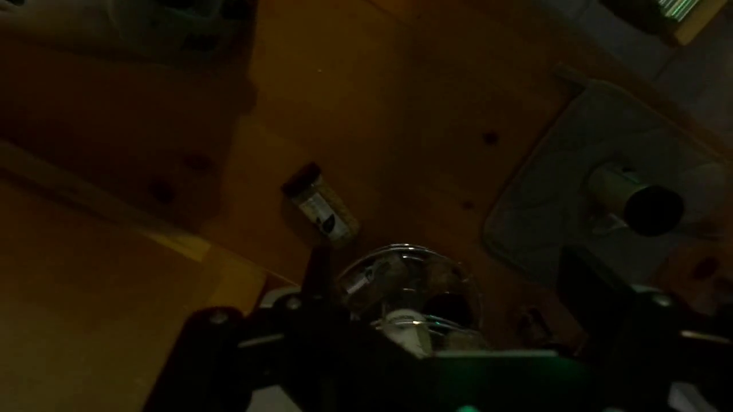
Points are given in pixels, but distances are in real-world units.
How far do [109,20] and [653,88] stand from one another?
0.467m

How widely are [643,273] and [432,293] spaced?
0.267 metres

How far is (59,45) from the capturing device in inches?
10.01

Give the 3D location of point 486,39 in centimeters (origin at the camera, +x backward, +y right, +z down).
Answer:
(-40.4, 11.2, -16.2)

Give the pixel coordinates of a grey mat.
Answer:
(538, 211)

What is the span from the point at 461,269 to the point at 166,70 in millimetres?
368

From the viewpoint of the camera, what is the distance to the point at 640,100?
0.419 m

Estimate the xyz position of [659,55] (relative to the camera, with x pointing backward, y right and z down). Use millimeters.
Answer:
(-407, 281, -149)

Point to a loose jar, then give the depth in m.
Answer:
[323, 207], 0.426 m

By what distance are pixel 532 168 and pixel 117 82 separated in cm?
43.6

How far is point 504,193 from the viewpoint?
0.458 m

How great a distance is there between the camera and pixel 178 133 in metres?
0.442

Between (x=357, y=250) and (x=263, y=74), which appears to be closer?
(x=263, y=74)

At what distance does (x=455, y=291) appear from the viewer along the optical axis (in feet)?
1.375

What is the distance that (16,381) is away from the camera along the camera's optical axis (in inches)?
10.81

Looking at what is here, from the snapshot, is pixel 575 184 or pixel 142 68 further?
pixel 575 184

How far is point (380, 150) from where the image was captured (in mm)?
446

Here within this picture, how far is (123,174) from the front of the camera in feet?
1.508

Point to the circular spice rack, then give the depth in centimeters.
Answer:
(407, 247), 46.5 centimeters
